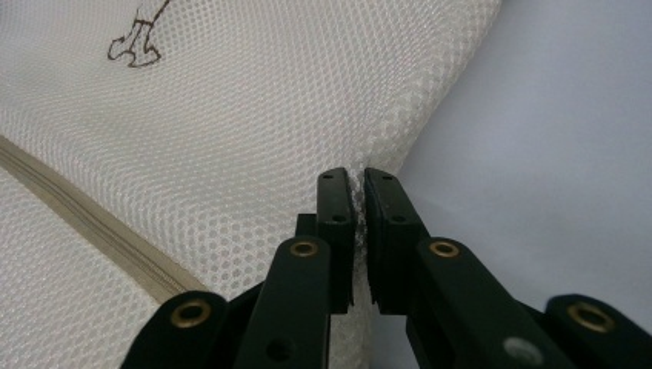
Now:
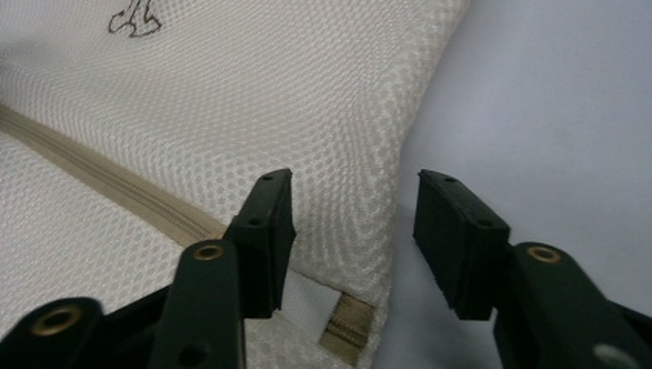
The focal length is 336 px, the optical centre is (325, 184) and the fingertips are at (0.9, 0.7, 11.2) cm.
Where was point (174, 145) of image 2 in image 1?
[159, 194]
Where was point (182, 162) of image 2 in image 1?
[166, 215]
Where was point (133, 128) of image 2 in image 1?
[121, 171]
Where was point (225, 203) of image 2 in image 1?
[206, 264]
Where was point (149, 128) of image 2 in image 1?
[138, 173]
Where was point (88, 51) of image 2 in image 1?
[85, 78]
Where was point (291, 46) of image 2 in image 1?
[289, 91]
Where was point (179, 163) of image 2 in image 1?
[163, 216]
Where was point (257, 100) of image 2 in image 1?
[249, 151]
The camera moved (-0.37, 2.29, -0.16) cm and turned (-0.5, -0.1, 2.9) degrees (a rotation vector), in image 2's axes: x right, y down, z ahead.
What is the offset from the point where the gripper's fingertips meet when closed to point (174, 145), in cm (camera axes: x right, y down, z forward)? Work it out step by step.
In image 1: (159, 194)
Lens distortion: small
Corrected for the turn = (159, 194) rotated by (0.5, 0.1, -2.9) degrees = (160, 199)
Disparity in y = 199 - 145 = 54 px
Pixels from centre = 199 - 184 = 15 px
Depth = (focal length · move down - pixels from centre · move ahead) / disparity = (336 · 2.29 - 15 · (-0.16)) / 54 = (769.44 - (-2.4)) / 54 = 771.84 / 54 = 14.3 cm
Right of the camera = (x - centre x) · depth / focal length = (174 - 325) · 14.3 / 336 = -6.4 cm
Down from the camera = (y - centre y) · depth / focal length = (145 - 184) · 14.3 / 336 = -1.7 cm
From the fingertips = (right, down, depth) - fingertips = (-6.4, -1.7, 14.3) - (0.9, 0.7, 11.2) = (-7.3, -2.4, 3.1) cm
Between the fingers? no
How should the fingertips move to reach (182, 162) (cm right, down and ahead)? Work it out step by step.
In image 1: (166, 215)
Lens distortion: small
Corrected for the turn = (166, 215) rotated by (0.5, 0.1, -2.9) degrees = (169, 220)
Disparity in y = 220 - 162 = 58 px
Pixels from centre = 220 - 184 = 36 px
Depth = (focal length · move down - pixels from centre · move ahead) / disparity = (336 · 2.29 - 36 · (-0.16)) / 58 = (769.44 - (-5.76)) / 58 = 775.2 / 58 = 13.4 cm
Right of the camera = (x - centre x) · depth / focal length = (182 - 325) · 13.4 / 336 = -5.7 cm
Down from the camera = (y - centre y) · depth / focal length = (162 - 184) · 13.4 / 336 = -0.9 cm
From the fingertips = (right, down, depth) - fingertips = (-5.7, -0.9, 13.4) - (0.9, 0.7, 11.2) = (-6.6, -1.6, 2.2) cm
Between the fingers? no
